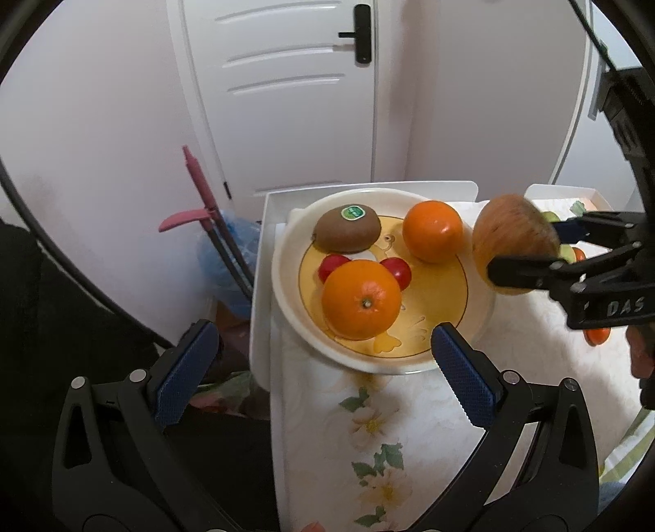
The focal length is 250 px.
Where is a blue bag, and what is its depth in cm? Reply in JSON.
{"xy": [213, 266], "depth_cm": 75.4}
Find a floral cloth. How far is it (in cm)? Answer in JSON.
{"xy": [381, 430], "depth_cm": 14.1}
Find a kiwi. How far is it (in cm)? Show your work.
Location: (348, 229)
Opposite edges: (313, 229), (381, 229)
Span in pixels = 381 − 313 = 68 px
Physical span ≈ 6.3 cm
Distance from the camera = focal length × physical span ÷ span in pixels = 250 × 6.3 ÷ 68 = 23.2 cm
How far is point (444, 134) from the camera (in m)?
0.78
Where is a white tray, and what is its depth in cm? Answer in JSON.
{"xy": [262, 286], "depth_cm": 19.4}
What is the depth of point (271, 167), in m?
1.15
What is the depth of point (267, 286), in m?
0.20
